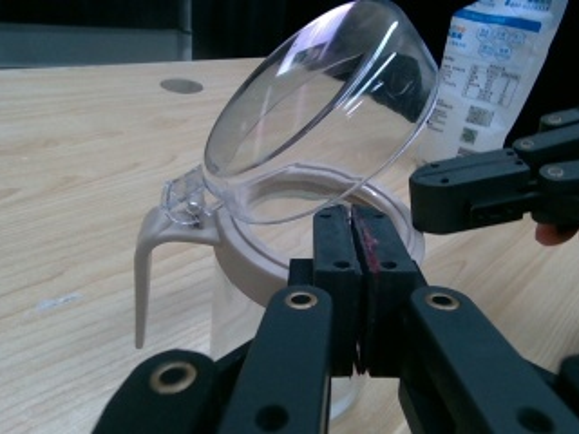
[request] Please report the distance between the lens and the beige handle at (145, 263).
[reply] about 14.3 cm
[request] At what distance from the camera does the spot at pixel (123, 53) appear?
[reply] about 159.1 cm
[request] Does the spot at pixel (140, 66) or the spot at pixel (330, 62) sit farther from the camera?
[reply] the spot at pixel (140, 66)
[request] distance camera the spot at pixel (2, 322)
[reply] about 19.6 cm
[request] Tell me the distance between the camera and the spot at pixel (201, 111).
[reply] about 43.3 cm
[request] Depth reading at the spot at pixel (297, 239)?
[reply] about 13.6 cm
